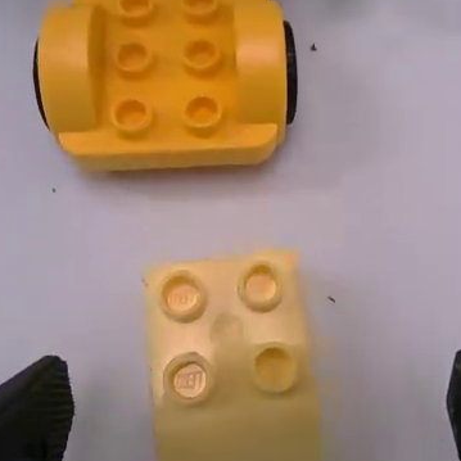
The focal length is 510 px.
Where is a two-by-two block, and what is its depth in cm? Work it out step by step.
Location: (234, 378)
Endpoints: (152, 387), (311, 367)
Span in the image = sqrt((311 - 152)**2 + (387 - 367)**2) = 160 px
Real span ~ 3.1 cm
Distance from the camera = focal length * real span / span in the image = 510 * 3.1 / 160 = 9.9 cm
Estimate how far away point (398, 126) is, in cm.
14.4
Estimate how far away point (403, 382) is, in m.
0.118
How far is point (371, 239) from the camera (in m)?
0.131
